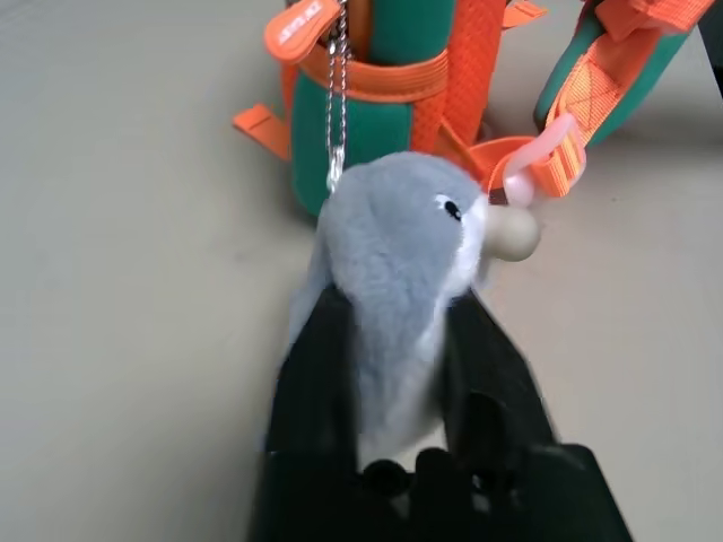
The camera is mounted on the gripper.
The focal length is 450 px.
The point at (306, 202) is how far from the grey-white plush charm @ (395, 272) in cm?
14.0
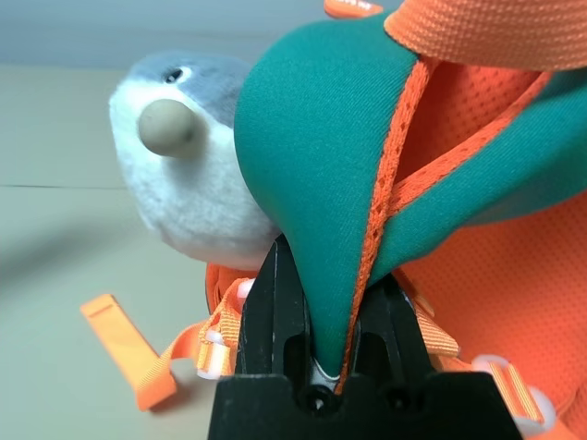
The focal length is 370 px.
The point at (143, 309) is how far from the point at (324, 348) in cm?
28.1
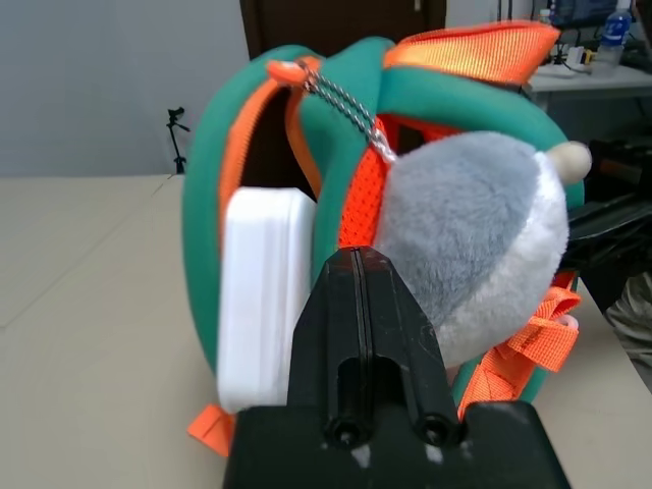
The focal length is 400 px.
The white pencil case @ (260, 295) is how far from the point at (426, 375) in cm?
9.4
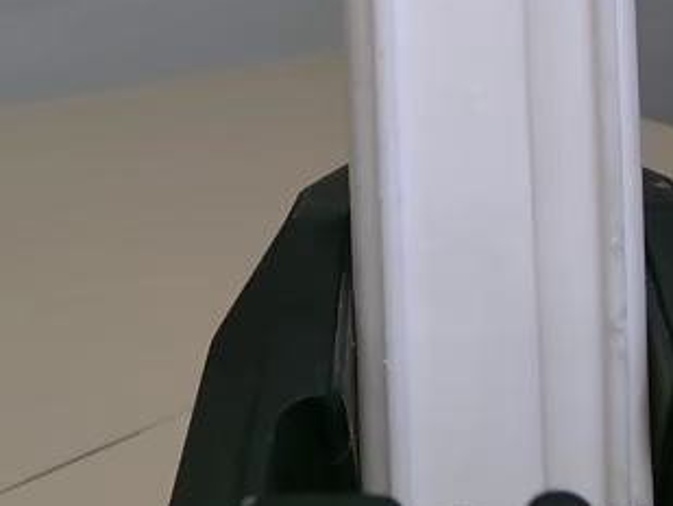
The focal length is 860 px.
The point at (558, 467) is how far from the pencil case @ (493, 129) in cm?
3.3
